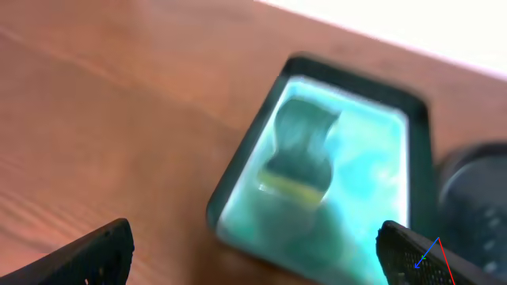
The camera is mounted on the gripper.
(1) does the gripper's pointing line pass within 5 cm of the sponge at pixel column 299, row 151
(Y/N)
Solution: N.
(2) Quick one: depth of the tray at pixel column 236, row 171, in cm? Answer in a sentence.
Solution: The depth is 26.0 cm.
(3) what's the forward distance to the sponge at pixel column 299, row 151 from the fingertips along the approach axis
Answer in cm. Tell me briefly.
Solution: About 16.2 cm along the axis.
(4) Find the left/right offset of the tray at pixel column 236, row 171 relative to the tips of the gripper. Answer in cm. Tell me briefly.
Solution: 1.8 cm left or so.
